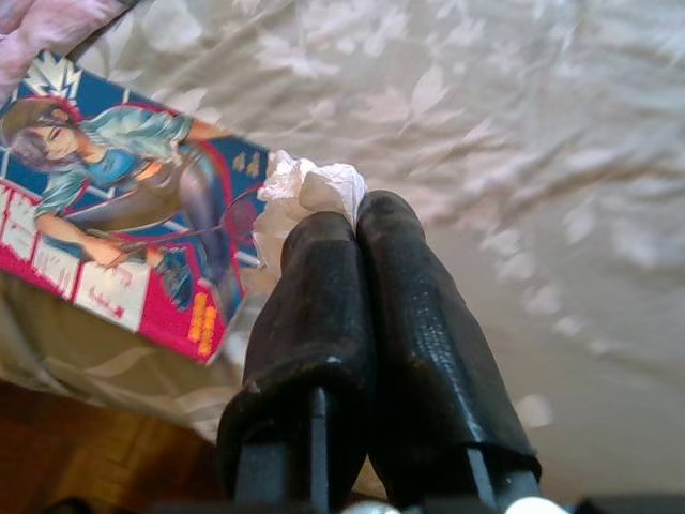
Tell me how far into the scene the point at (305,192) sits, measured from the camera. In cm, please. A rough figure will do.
~10 cm.
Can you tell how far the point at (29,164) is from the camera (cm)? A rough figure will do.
~28 cm.
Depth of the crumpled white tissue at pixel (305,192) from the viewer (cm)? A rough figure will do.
~10 cm.
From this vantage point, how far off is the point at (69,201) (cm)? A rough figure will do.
~28 cm.
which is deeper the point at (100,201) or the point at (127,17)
The point at (127,17).
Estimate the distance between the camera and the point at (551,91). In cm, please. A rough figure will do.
~35 cm.
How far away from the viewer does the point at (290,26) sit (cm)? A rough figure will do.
~35 cm.
